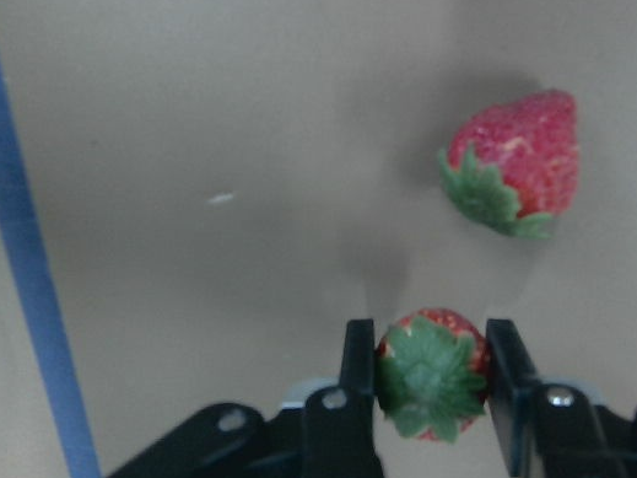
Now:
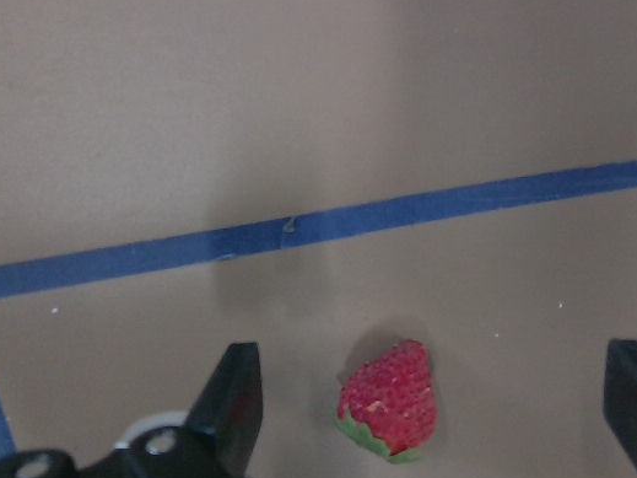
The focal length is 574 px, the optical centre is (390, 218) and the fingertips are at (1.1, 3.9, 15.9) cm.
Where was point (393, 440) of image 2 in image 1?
[527, 193]
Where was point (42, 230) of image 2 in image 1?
out of view
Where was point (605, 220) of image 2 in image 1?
out of view
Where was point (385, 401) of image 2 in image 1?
[529, 139]
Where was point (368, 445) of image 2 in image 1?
[488, 199]
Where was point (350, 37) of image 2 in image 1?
out of view
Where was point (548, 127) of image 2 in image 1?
out of view
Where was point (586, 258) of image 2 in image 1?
out of view
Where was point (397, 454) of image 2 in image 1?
[525, 215]
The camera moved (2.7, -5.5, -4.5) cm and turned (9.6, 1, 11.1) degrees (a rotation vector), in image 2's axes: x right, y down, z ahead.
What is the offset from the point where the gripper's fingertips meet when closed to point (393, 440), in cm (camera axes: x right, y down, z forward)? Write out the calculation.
Same point in image 1: (527, 193)
Lens distortion: small
Without the rotation = (527, 193) rotated by (-9.6, -1, -11.1) degrees = (519, 264)
Parallax in y = 264 - 440 = -176 px
Pixels from centre = 264 - 218 = 46 px
Depth = (focal length * move down - pixels from centre * move ahead) / parallax = (574 * (-5.5) - 46 * (-4.5)) / (-176) = (-3157 - (-207)) / (-176) = -2950 / (-176) = 16.8 cm
Right of the camera = (x - centre x) * depth / focal length = (393 - 390) * 16.8 / 574 = 0.1 cm
Down from the camera = (y - centre y) * depth / focal length = (440 - 218) * 16.8 / 574 = 6.5 cm
Offset = (right, down, depth) - fingertips = (0.1, 6.5, 16.8) - (1.1, 3.9, 15.9) = (-1.0, 2.6, 0.9) cm
If I closed now, would that point be between the fingertips? no
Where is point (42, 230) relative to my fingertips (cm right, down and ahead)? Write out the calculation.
Same point in image 1: out of view, so can't triangulate
Estimated depth ≈ 16.3 cm
Right of the camera = (x - centre x) * depth / focal length = (42 - 390) * 16.3 / 574 = -9.9 cm
Down from the camera = (y - centre y) * depth / focal length = (230 - 218) * 16.3 / 574 = 0.3 cm
Offset = (right, down, depth) - fingertips = (-9.9, 0.3, 16.3) - (1.1, 3.9, 15.9) = (-11.0, -3.6, 0.4) cm
If I closed now, would that point be between the fingertips? no
